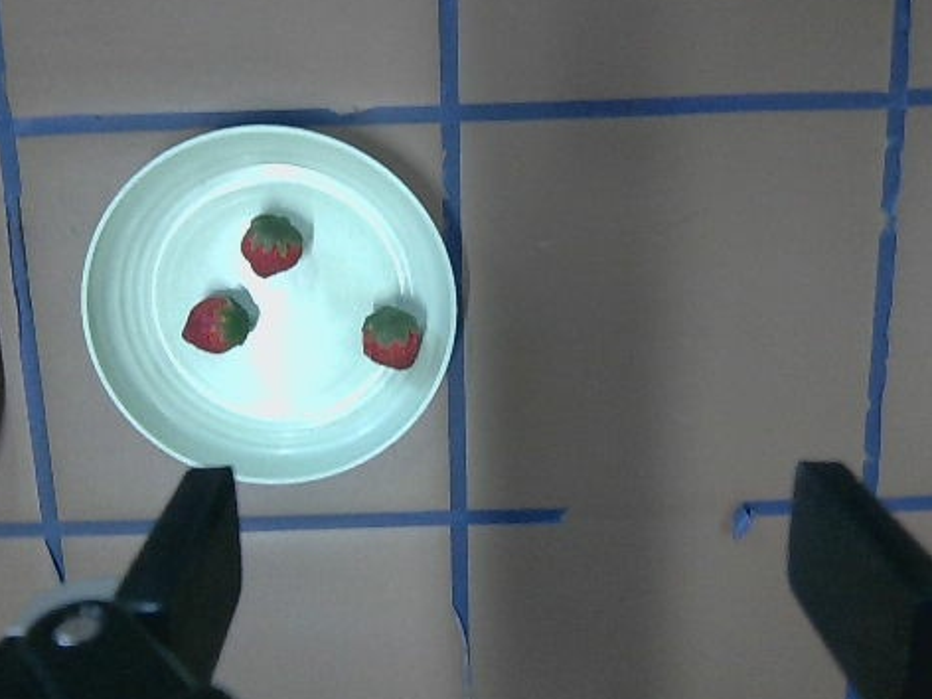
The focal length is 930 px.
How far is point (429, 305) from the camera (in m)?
0.500
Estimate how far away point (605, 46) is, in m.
0.487
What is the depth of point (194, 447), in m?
0.514
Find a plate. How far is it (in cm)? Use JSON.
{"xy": [156, 370], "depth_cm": 51.1}
